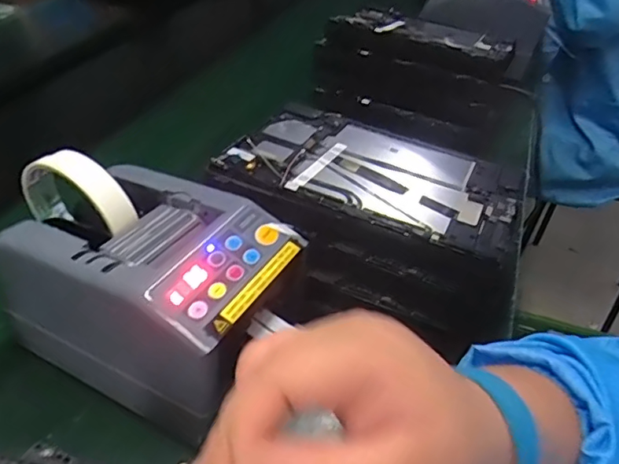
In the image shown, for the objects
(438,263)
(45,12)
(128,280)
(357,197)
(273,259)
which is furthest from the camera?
(45,12)

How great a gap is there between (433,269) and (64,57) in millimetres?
1425

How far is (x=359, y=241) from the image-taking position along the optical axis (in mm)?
398

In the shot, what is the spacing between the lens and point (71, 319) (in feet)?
1.114

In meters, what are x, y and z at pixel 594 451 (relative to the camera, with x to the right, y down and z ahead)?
(0.134, 0.104, 0.241)

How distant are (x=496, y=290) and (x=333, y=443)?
251 mm

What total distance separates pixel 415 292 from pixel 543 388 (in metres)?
0.140

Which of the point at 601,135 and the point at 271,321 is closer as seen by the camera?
the point at 271,321

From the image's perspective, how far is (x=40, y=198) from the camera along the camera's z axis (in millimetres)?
381

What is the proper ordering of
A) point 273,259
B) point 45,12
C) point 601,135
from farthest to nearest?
point 45,12
point 601,135
point 273,259

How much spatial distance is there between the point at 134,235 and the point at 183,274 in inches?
2.25

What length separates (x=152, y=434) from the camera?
0.371 meters

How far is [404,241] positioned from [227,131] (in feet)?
2.436

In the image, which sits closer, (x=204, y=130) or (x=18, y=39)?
(x=204, y=130)

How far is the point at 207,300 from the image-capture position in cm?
29.7

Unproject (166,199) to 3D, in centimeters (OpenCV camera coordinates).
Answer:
(-9.8, -2.2, 37.0)

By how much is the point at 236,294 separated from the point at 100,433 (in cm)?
15.6

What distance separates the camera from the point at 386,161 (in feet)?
1.542

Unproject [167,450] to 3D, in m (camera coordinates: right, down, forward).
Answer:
(-0.097, 0.149, 0.367)

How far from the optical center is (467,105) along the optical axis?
687mm

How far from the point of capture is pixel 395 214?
0.400 meters

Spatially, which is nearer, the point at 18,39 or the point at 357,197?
the point at 357,197

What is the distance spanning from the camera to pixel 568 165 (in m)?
1.127
